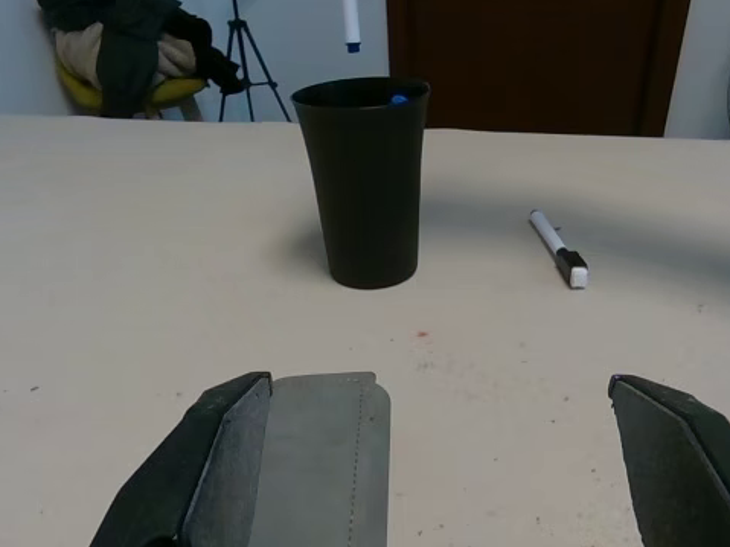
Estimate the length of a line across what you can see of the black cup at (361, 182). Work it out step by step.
Real size ≈ 13.2 cm
Opposite edges: (361, 78), (361, 287)
Size in pixels = 287 - 78 = 209 px
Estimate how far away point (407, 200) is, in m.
0.358
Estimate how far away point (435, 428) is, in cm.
27.2
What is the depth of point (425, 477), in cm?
24.8
